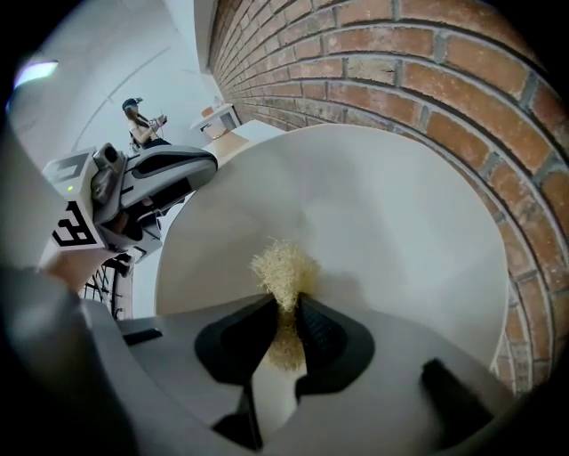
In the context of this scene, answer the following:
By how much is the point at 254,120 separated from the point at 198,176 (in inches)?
22.38

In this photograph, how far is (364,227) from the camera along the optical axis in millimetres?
166

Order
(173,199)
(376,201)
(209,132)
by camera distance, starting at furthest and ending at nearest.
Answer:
(209,132)
(376,201)
(173,199)

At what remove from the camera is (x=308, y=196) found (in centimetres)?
18.0

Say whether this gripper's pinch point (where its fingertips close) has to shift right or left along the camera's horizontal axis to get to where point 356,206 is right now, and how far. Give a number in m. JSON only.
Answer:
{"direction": "right", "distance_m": 0.101}

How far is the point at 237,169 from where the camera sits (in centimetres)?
15.9

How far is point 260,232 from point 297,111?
50.4 cm

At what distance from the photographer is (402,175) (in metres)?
0.118

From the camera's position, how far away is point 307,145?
0.523 feet

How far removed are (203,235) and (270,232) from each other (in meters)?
0.088

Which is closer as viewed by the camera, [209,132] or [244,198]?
[244,198]

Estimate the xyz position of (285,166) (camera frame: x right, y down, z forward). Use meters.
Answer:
(0.000, -0.082, 0.170)

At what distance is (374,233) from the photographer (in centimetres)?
16.0

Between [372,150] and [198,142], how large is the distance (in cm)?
259.8

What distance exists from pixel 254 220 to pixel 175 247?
0.338 feet

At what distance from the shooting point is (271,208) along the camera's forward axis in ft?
0.595

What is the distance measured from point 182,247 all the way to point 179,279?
3.7cm

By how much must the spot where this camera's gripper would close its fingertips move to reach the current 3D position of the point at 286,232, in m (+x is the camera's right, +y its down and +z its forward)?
(0.008, -0.048, 0.083)

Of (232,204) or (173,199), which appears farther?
(232,204)

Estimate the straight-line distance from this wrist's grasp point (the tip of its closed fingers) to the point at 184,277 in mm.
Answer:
112

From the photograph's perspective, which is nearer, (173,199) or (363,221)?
(173,199)

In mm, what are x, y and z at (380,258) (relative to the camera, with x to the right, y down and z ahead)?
(126, 41, 155)

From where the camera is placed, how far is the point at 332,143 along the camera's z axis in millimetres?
152

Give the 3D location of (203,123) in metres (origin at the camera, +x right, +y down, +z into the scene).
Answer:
(-1.031, -1.311, 1.266)

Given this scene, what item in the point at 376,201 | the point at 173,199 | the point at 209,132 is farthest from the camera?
the point at 209,132

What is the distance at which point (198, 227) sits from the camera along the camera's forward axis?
0.146m
